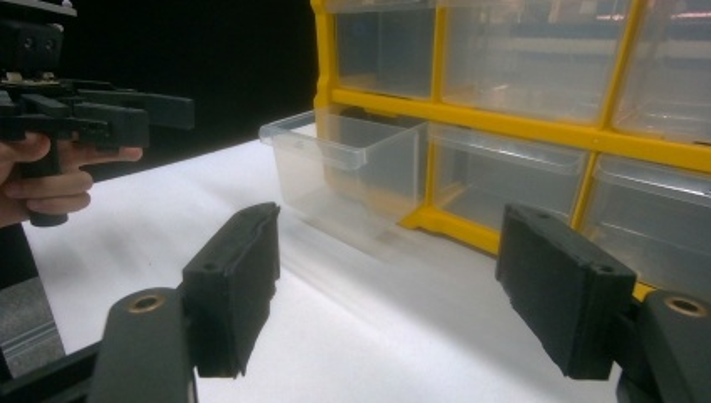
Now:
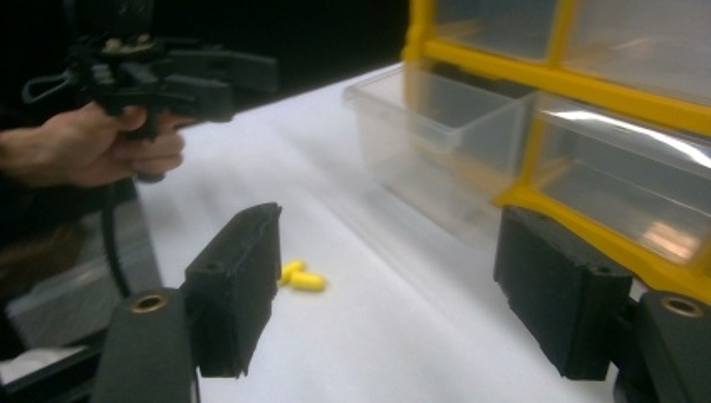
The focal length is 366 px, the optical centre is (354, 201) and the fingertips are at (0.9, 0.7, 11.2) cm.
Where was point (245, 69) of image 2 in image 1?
[161, 109]
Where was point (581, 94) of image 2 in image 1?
[462, 121]
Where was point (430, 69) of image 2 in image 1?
[338, 113]
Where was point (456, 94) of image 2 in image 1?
[363, 130]
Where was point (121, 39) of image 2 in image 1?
[22, 74]
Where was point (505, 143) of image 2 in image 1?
[407, 169]
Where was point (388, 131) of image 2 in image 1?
[304, 163]
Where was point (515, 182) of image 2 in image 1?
[420, 204]
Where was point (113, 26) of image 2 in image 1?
[15, 62]
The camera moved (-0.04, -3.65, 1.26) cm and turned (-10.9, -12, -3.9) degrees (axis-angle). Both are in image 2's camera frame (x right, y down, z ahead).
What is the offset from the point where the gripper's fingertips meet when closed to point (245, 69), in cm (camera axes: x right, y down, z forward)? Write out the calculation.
In image 1: (161, 109)
Lens distortion: small
Corrected for the turn = (161, 109) rotated by (10.9, 12, 3.9) degrees = (250, 31)
Parallax in y = 31 - 69 = -38 px
Pixels from centre = 31 - 201 = -170 px
Depth = (focal length · move down - pixels from centre · move ahead) / parallax = (366 · (-3.65) - (-170) · 1.26) / (-38) = (-1335.9 - (-214.2)) / (-38) = -1121.7 / (-38) = 29.5 cm
Right of the camera = (x - centre x) · depth / focal length = (245 - 354) · 29.5 / 366 = -8.8 cm
Down from the camera = (y - centre y) · depth / focal length = (69 - 201) · 29.5 / 366 = -10.6 cm
From the fingertips = (right, down, depth) - fingertips = (-8.8, -10.6, 29.5) - (0.9, 0.7, 11.2) = (-9.7, -11.3, 18.3) cm
Would closing now pinch that exact spot? no
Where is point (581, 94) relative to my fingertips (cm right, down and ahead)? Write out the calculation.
In image 1: (462, 121)
Lens distortion: small
Corrected for the turn = (462, 121) rotated by (10.9, 12, 3.9) degrees = (572, 44)
Parallax in y = 44 - 94 = -50 px
Pixels from centre = 44 - 201 = -157 px
Depth = (focal length · move down - pixels from centre · move ahead) / parallax = (366 · (-3.65) - (-157) · 1.26) / (-50) = (-1335.9 - (-197.82)) / (-50) = -1138.08 / (-50) = 22.8 cm
Right of the camera = (x - centre x) · depth / focal length = (581 - 354) · 22.8 / 366 = 14.1 cm
Down from the camera = (y - centre y) · depth / focal length = (94 - 201) · 22.8 / 366 = -6.7 cm
From the fingertips = (right, down, depth) - fingertips = (14.1, -6.7, 22.8) - (0.9, 0.7, 11.2) = (13.2, -7.4, 11.6) cm
Would closing now pinch that exact spot? no
